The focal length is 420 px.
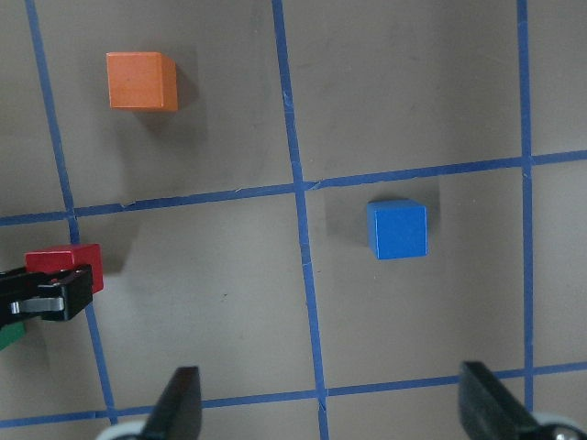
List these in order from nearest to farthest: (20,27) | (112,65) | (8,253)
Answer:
(112,65) < (20,27) < (8,253)

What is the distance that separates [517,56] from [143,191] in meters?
0.405

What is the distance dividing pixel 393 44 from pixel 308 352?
1.113 feet

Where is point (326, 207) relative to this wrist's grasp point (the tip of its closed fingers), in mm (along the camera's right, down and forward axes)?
(18, -70, 289)

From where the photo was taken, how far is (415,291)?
46.4cm

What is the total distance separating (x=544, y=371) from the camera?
0.480 meters

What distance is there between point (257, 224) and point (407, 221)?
6.14 inches

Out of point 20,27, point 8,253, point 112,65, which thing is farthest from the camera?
point 8,253

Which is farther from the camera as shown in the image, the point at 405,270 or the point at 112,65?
the point at 405,270

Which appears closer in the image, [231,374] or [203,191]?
[203,191]

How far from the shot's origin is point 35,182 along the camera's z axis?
447 millimetres

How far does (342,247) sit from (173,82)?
0.241 metres

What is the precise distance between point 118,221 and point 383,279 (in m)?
0.292

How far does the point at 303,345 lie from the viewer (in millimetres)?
476

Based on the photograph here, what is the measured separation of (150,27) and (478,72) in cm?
32.9

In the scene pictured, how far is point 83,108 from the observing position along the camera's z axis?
0.433 metres

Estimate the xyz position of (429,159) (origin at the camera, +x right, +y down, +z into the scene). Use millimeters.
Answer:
(135, -59, 438)

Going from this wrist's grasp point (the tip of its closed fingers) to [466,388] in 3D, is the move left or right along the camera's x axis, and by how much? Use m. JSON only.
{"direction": "right", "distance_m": 0.044}

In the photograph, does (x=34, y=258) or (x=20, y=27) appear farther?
(x=20, y=27)

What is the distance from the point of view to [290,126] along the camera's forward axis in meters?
0.434

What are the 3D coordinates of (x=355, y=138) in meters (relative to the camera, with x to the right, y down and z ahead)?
(0.058, -0.080, 0.435)

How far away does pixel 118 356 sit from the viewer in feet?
1.577

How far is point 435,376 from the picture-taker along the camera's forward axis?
48.1cm

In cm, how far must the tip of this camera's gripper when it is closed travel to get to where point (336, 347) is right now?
33.0

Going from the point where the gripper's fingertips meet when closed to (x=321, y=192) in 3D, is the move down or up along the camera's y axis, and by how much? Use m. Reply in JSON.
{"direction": "up", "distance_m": 0.085}

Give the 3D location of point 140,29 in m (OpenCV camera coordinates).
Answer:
(-0.157, -0.186, 0.419)

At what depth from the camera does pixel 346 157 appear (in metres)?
0.439
